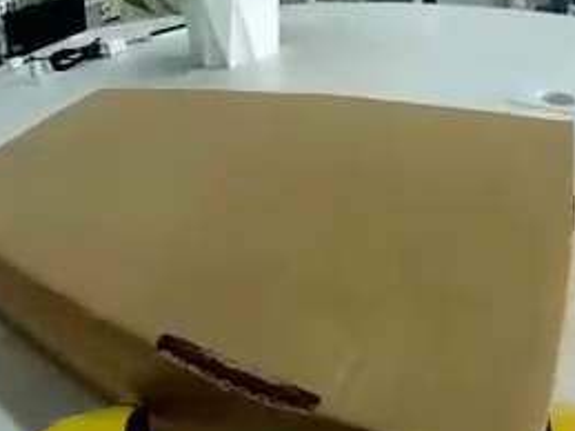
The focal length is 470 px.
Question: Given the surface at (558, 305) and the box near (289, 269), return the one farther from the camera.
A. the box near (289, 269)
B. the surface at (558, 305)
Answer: A

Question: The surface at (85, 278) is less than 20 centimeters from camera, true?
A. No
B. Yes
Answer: B

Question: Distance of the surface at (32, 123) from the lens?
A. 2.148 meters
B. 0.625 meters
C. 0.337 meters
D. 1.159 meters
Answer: B

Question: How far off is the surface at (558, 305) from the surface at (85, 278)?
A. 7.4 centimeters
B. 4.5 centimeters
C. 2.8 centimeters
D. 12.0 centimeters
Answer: D

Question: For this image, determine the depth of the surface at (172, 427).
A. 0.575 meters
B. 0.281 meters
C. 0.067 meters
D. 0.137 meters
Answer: D

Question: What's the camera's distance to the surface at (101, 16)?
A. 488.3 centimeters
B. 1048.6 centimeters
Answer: A

